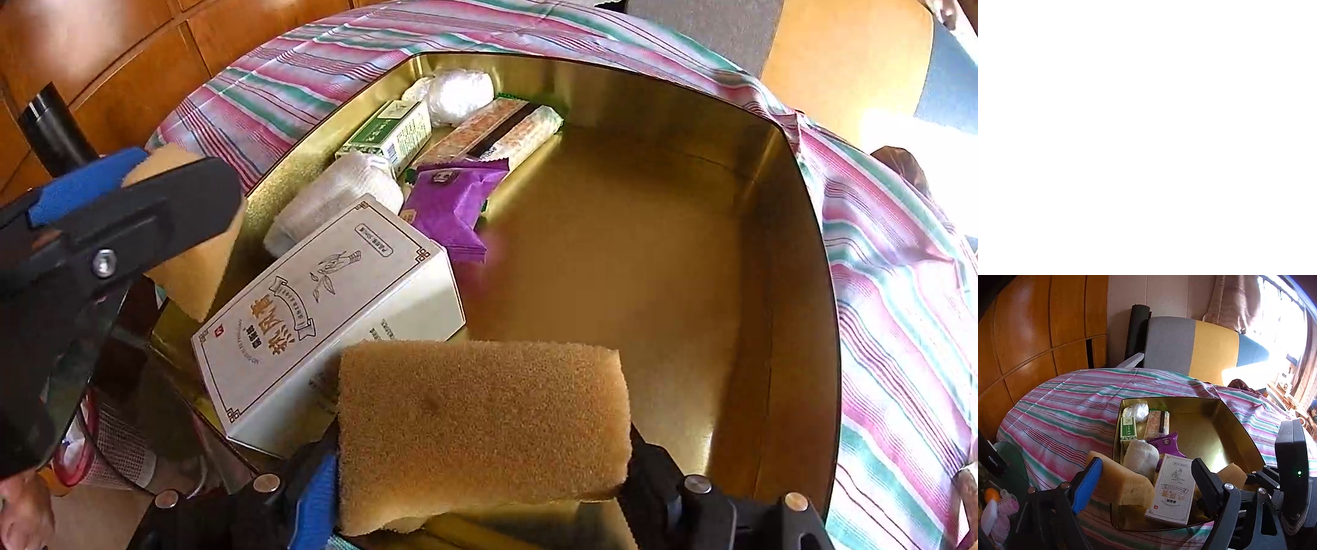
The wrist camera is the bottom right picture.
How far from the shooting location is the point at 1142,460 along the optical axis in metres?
0.189

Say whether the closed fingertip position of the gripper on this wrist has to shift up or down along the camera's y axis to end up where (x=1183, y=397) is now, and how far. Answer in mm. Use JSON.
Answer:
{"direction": "up", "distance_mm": 101}

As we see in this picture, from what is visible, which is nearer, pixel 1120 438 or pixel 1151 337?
pixel 1120 438

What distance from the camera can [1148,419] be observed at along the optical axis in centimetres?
30.9

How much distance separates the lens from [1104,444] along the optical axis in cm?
26.6

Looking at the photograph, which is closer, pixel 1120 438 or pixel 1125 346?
pixel 1120 438

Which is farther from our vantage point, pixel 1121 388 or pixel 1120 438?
pixel 1121 388

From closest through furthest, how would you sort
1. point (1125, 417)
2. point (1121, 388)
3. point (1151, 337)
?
point (1125, 417), point (1121, 388), point (1151, 337)

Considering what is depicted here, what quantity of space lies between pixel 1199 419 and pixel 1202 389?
0.553 feet

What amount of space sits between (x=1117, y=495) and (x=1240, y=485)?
0.165 m

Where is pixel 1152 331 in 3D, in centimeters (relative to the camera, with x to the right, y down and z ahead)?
(4.5, -73.1, 85.2)

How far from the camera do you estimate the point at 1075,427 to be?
0.301m

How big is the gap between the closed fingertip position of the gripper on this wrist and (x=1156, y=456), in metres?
0.083

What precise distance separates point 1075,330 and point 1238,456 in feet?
3.860

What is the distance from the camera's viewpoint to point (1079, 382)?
1.648 ft

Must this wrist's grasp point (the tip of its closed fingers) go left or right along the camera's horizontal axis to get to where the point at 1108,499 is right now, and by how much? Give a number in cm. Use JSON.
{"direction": "left", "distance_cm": 3.8}

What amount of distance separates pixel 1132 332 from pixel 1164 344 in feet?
1.051

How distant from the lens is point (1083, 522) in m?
0.143

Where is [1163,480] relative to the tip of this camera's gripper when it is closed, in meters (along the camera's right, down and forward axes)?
(0.022, 0.039, 0.025)

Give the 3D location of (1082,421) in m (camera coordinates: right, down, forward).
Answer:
(-0.172, -0.004, 0.317)

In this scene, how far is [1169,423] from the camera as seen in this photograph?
1.049 feet

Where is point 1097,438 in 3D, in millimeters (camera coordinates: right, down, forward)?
(-110, 34, 278)

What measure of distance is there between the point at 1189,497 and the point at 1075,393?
485 mm

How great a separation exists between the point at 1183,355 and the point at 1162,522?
1.023 meters

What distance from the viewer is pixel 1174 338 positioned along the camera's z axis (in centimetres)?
83.5

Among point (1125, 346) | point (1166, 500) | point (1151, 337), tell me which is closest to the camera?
point (1166, 500)

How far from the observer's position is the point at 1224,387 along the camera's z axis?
54.0 cm
